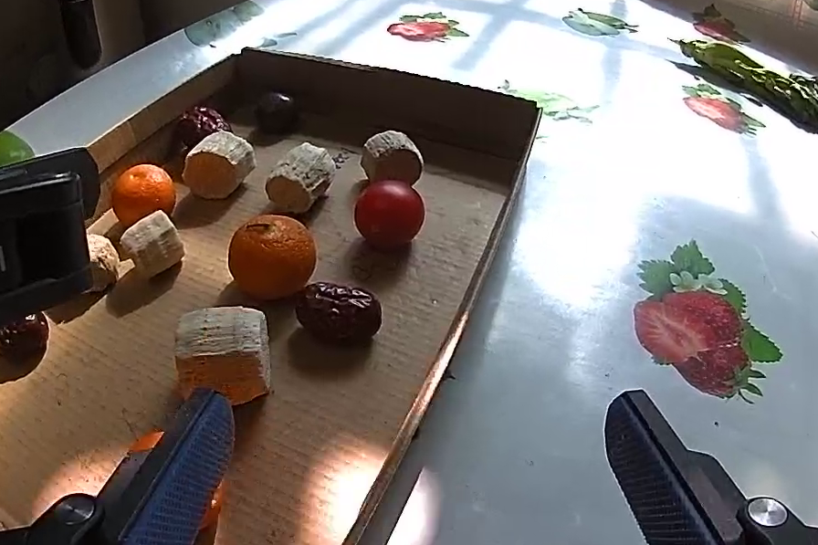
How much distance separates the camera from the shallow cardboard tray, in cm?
15.9 cm

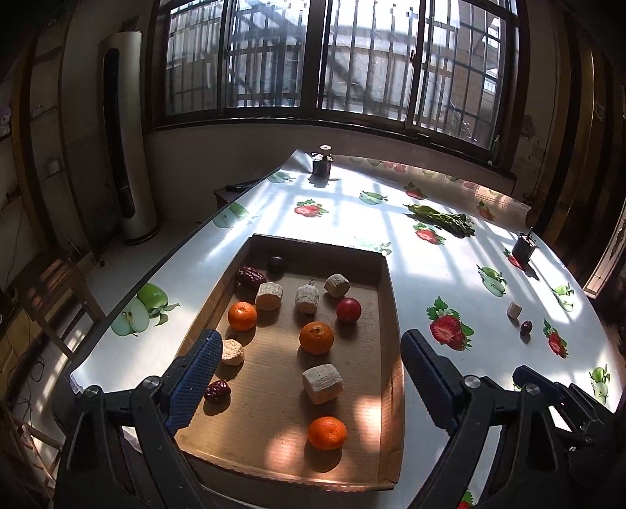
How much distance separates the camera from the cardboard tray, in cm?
16.9 cm

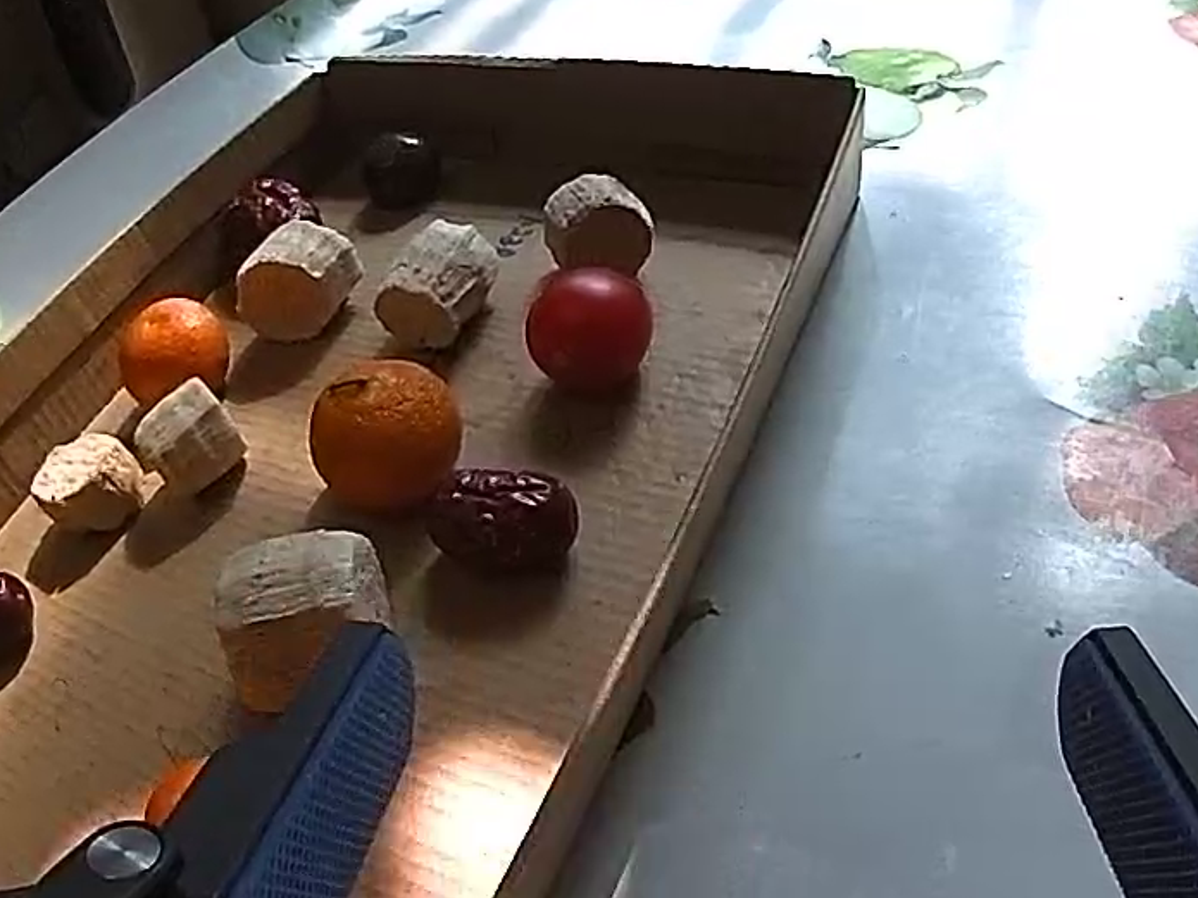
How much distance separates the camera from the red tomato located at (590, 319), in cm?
24.6 cm

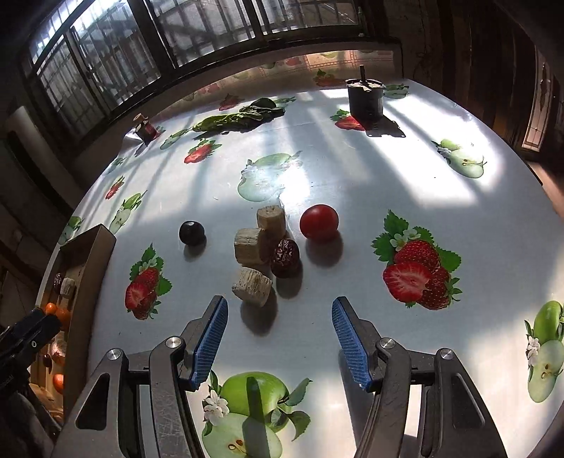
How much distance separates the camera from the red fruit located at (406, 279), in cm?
13.9 cm

